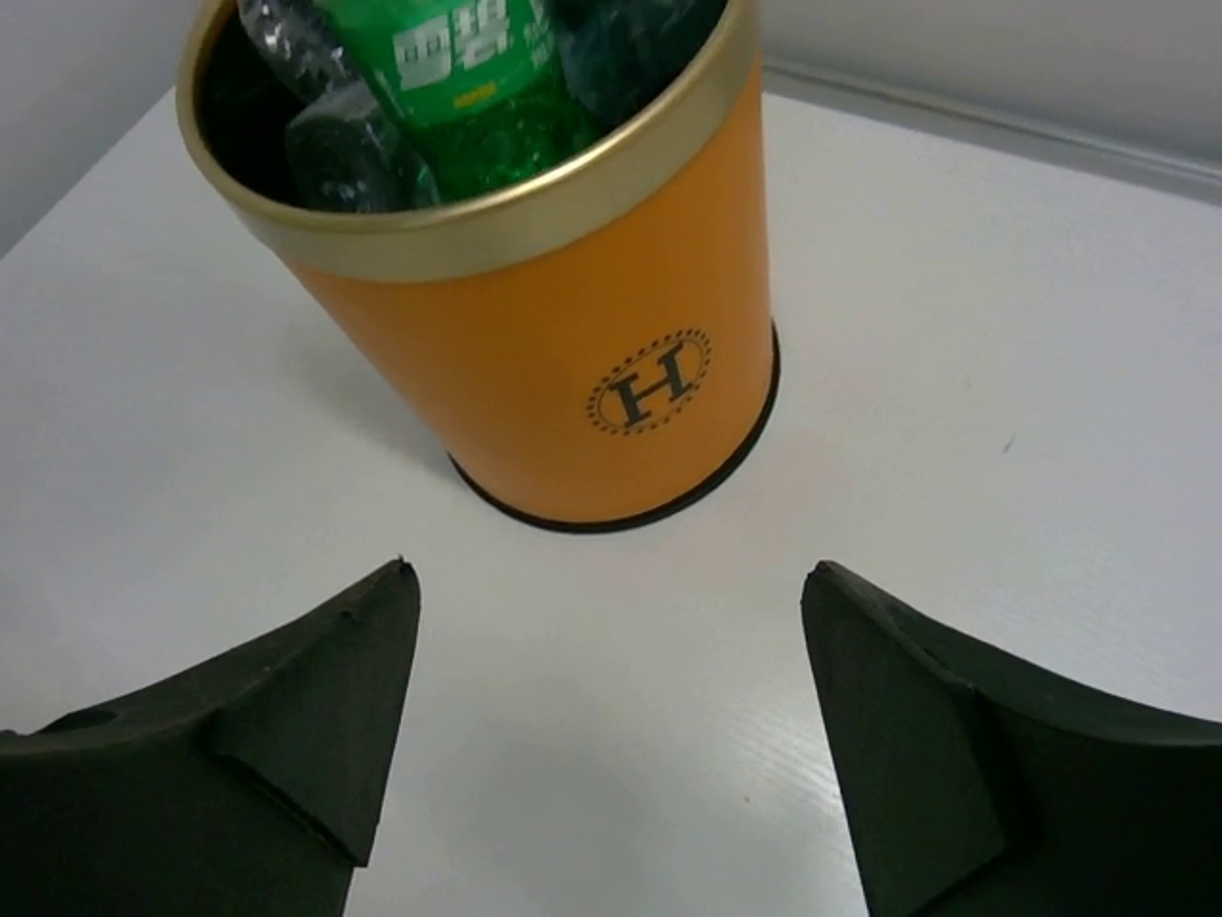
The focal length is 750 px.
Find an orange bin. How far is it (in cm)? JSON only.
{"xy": [569, 319], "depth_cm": 27.1}
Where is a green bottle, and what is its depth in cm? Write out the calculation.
Position in the image: (468, 77)
Endpoints: (384, 105), (554, 36)
Apparent size = sqrt((554 - 384)**2 + (105 - 36)**2) = 183 px
True size ~ 5.7 cm
Distance = focal length * true size / apparent size = 750 * 5.7 / 183 = 23.4 cm
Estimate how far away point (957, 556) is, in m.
0.41
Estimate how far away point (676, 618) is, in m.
0.42
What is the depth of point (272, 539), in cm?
49.5
